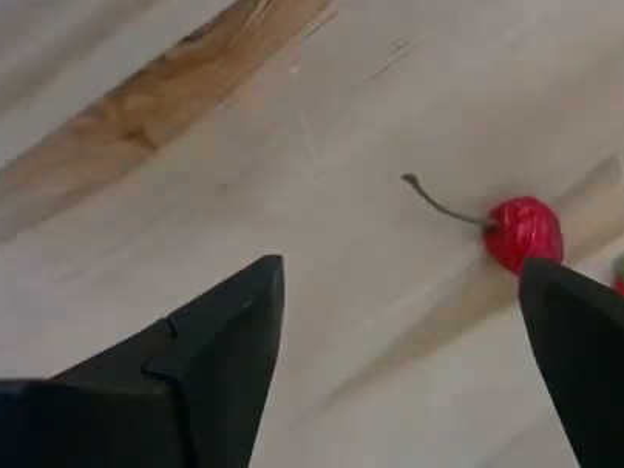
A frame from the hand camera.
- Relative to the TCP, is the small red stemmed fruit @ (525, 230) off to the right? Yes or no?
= yes
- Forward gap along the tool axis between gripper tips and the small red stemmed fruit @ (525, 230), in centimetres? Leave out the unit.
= 2.8
